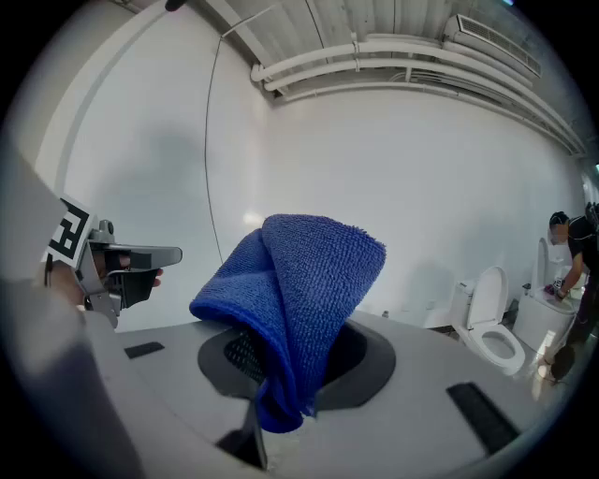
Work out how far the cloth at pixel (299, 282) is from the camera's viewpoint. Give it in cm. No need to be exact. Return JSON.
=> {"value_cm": 8}
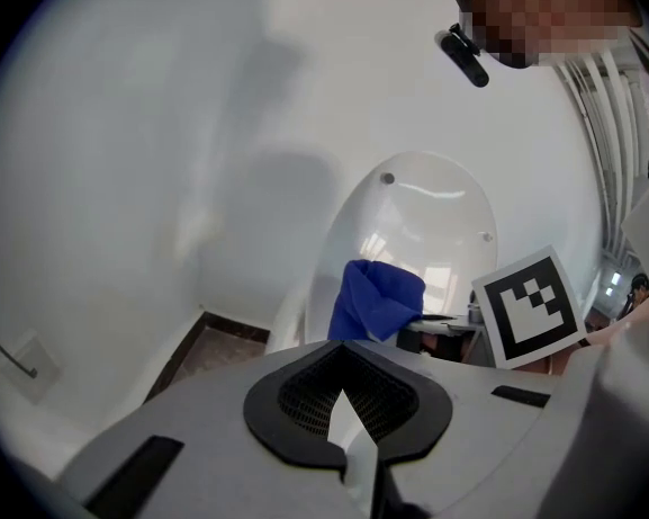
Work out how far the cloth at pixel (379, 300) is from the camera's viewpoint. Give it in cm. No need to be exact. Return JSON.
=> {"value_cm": 16}
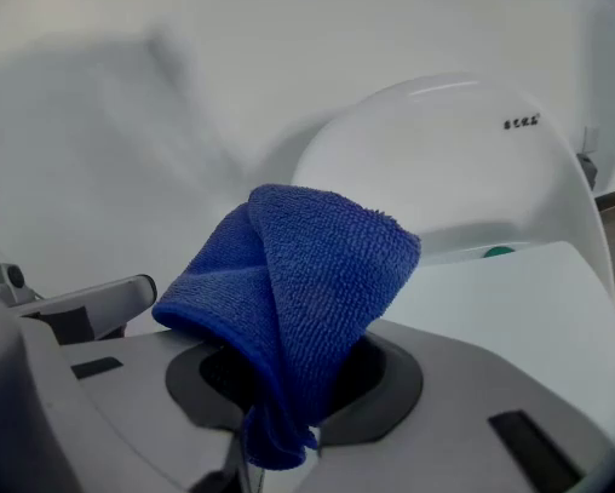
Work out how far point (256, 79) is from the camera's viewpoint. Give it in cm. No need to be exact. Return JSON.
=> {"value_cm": 36}
